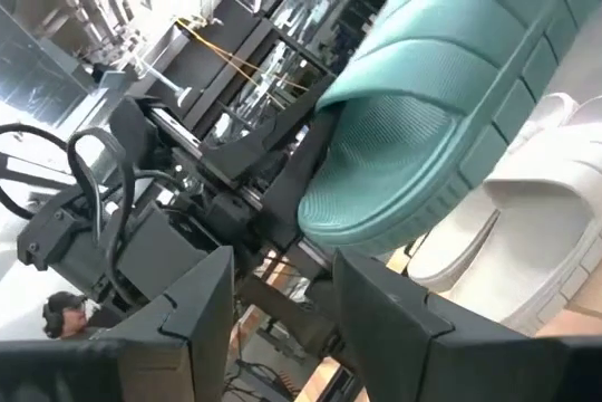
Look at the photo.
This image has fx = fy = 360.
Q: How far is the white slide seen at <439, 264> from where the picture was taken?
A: around 38.3 cm
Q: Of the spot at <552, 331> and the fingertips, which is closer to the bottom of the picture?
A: the spot at <552, 331>
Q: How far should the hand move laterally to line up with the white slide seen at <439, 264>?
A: right by 18.2 cm
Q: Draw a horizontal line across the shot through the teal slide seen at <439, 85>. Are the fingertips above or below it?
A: below
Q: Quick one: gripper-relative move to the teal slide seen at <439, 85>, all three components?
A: right by 5.6 cm, up by 4.8 cm, forward by 4.3 cm
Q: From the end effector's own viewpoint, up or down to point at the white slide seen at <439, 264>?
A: down
